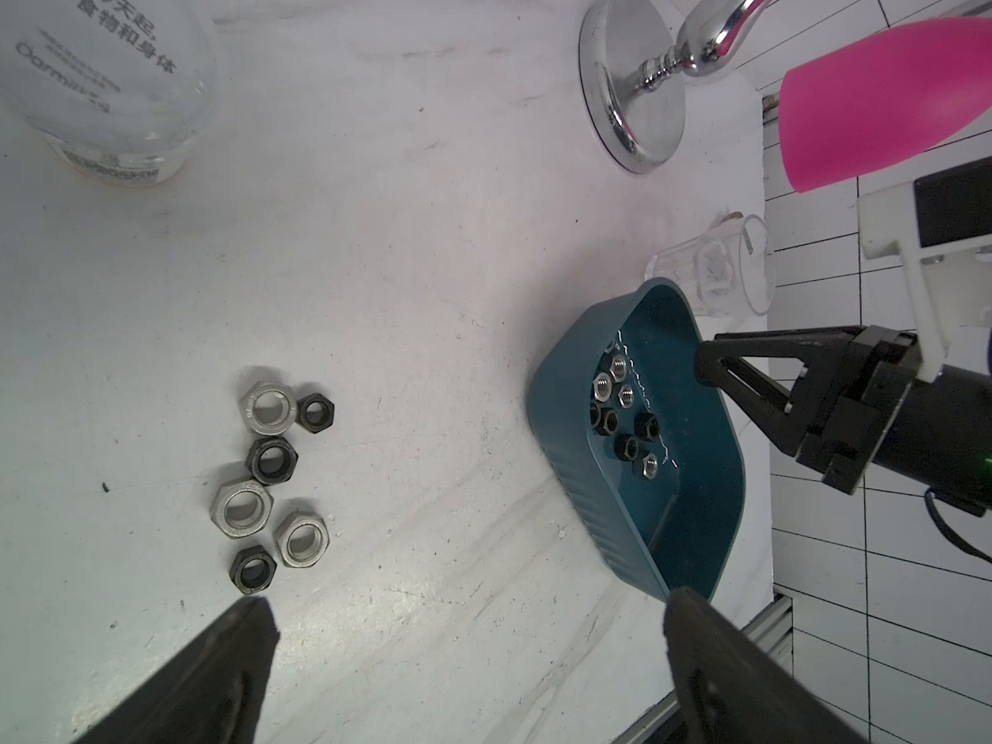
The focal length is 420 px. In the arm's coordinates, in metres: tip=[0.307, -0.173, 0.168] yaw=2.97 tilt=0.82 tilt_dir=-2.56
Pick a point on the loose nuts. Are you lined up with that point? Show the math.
Loose nuts: pixel (239, 509)
Where the gripper would land, going straight down: (276, 493)
Offset right in the image ≈ -0.017 m
Offset up in the image ≈ -0.004 m
Image right, in the arm's axes = (cos(yaw), sin(yaw)) = (cos(2.97), sin(2.97)) = (-0.985, 0.171)
Image up, in the arm's axes = (-sin(yaw), cos(yaw)) = (-0.171, -0.985)
Move = offset right × image right + offset up × image up = -0.017 × (-0.985, 0.171) + (-0.004) × (-0.171, -0.985) = (0.017, 0.001) m
Target = tip + move = (0.307, -0.173) + (0.017, 0.001) = (0.324, -0.172) m
Length of the move = √(0.017² + 0.001²) = 0.017 m
Lined up (within 0.02 m)? 0.017 < 0.02, so yes
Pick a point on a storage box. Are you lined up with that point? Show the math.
Storage box: pixel (562, 438)
Where the gripper would land, going straight down: (276, 493)
Offset right in the image ≈ 0.171 m
Offset up in the image ≈ 0.020 m
Image right, in the arm's axes = (cos(yaw), sin(yaw)) = (cos(2.97), sin(2.97)) = (-0.985, 0.171)
Image up, in the arm's axes = (-sin(yaw), cos(yaw)) = (-0.171, -0.985)
Move = offset right × image right + offset up × image up = 0.171 × (-0.985, 0.171) + 0.020 × (-0.171, -0.985) = (-0.172, 0.010) m
Target = tip + move = (0.307, -0.173) + (-0.172, 0.010) = (0.135, -0.163) m
Length of the move = √((-0.172)² + 0.010²) = 0.172 m
Lined up (within 0.02 m)? 0.172 ≥ 0.02, so no
